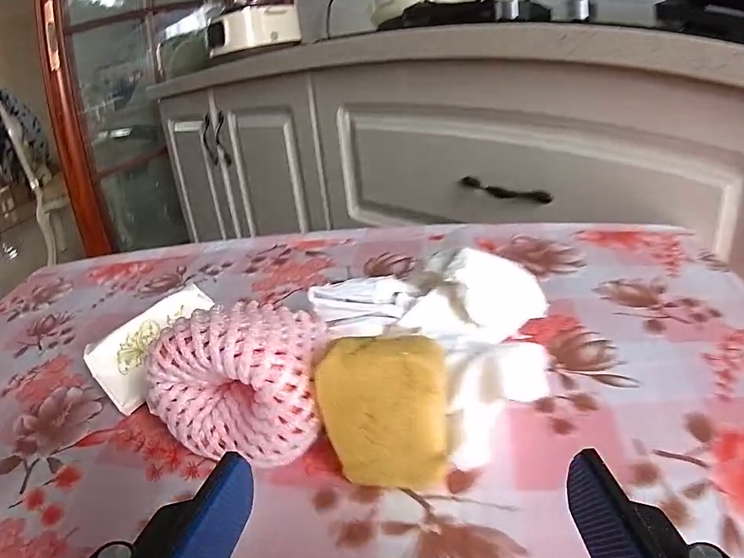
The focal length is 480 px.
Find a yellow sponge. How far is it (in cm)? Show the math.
Position in the image: (378, 388)
Opposite edges: (321, 416), (444, 411)
Size in the image = sqrt((444 - 321)^2 + (416 - 411)^2) = 123 px
Actual size ≈ 5.1 cm
Depth = focal length * actual size / size in the image = 480 * 5.1 / 123 = 19.9 cm
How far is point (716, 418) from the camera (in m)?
0.227
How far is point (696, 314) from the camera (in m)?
0.313
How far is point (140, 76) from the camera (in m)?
1.255
